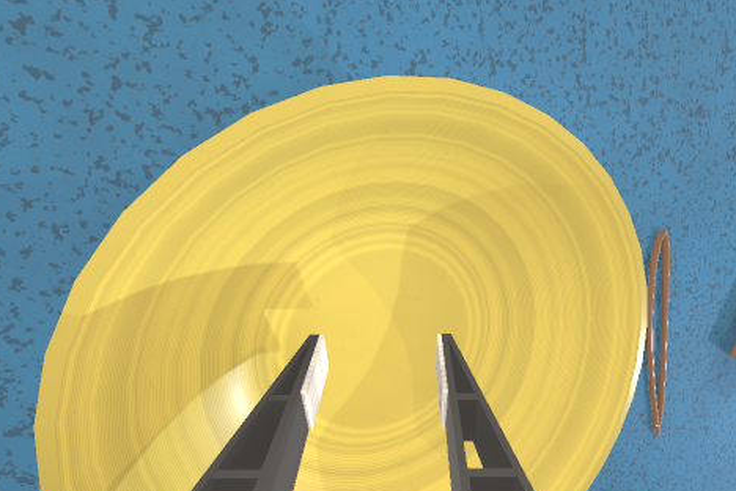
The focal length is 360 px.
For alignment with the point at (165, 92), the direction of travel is left.
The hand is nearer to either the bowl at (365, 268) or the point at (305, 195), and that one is the bowl.
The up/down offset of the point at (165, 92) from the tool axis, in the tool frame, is 7.7 cm up.
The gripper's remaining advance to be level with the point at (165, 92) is 2.1 cm.
